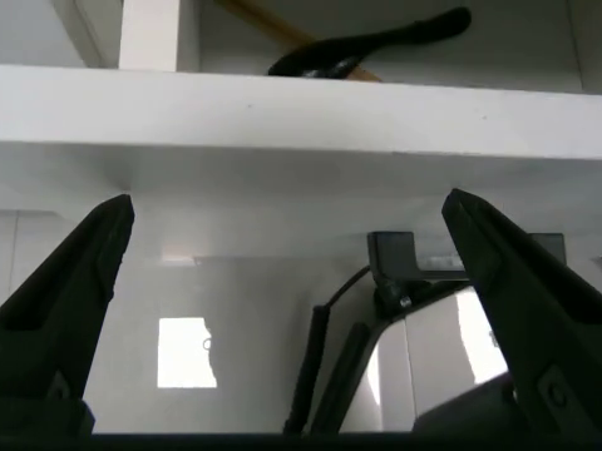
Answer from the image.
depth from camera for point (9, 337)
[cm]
7 cm
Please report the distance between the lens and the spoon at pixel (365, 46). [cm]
28 cm
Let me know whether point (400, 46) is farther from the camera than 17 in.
no
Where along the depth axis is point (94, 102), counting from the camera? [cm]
9 cm
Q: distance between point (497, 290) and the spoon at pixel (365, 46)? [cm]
22 cm
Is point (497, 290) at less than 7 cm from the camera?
no
